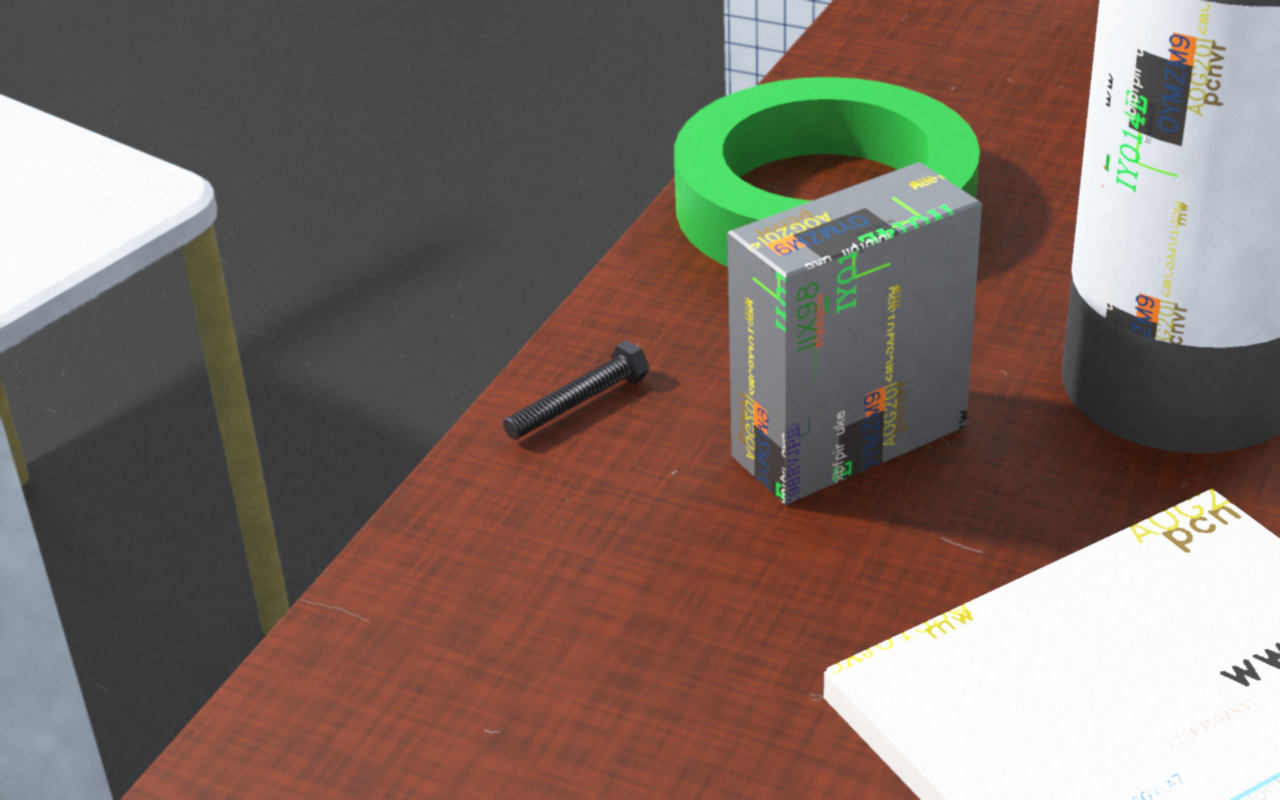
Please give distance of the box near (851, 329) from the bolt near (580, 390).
Approx. 104 mm

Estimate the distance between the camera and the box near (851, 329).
Approx. 576 mm

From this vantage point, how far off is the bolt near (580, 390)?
Approx. 639 mm

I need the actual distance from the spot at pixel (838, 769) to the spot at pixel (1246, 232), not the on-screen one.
Approx. 195 mm

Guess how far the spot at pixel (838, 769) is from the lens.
Approx. 514 mm

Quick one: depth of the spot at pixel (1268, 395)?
Approx. 605 mm

